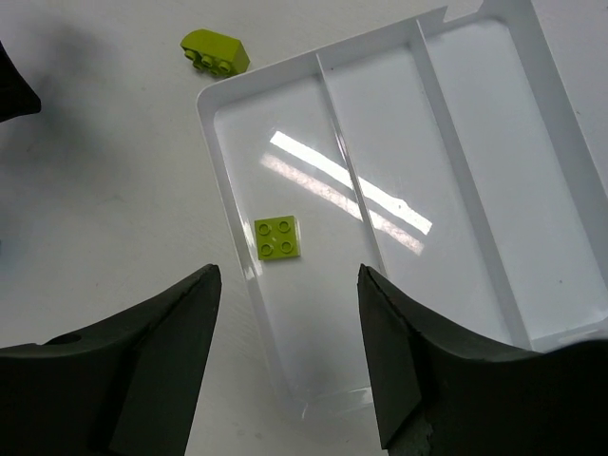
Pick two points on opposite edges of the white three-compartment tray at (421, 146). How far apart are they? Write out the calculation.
Real size ≈ 26.8 cm
Edges: (239, 255), (589, 153)
Size in the image = √((589 - 239)² + (255 - 153)²) = 365 px
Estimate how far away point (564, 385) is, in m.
0.04
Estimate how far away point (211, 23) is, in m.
0.33
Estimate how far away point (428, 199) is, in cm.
30.0
